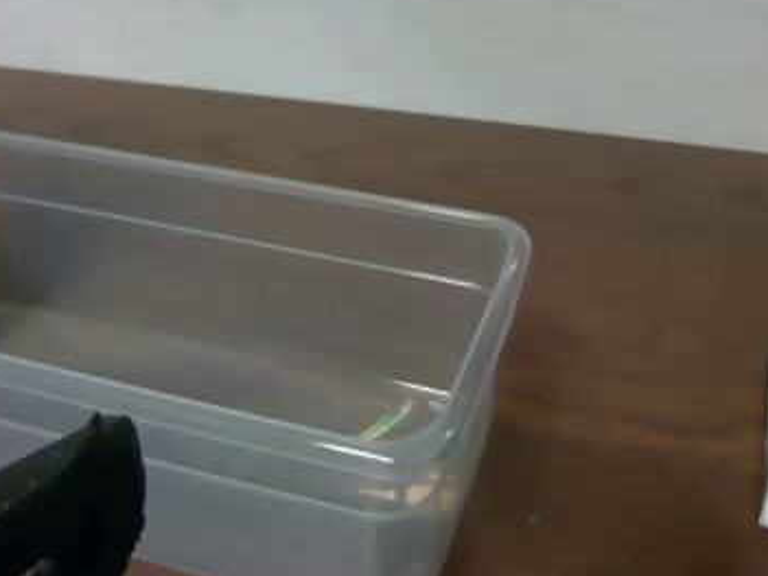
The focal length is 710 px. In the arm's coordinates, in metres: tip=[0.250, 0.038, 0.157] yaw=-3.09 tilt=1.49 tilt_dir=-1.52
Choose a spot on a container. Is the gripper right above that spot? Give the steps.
Container: at (263, 312)
Where the gripper would land: below the picture
Offset right in the picture ~ -0.114 m
Offset up in the picture ~ 0.217 m
Picture right, in the arm's axes = (cos(yaw), sin(yaw)) = (cos(-3.09), sin(-3.09)) = (-0.999, -0.052)
Picture up, in the arm's axes = (-sin(yaw), cos(yaw)) = (0.052, -0.999)
Move = offset right * picture right + offset up * picture up = -0.114 * (-0.999, -0.052) + 0.217 * (0.052, -0.999) = (0.125, -0.211) m
Target = tip + move = (0.250, 0.038) + (0.125, -0.211) = (0.375, -0.173) m
Length of the move = sqrt(0.125**2 + (-0.211)**2) = 0.245 m
Lined up (within 0.02 m)? 0.245 >= 0.02, so no
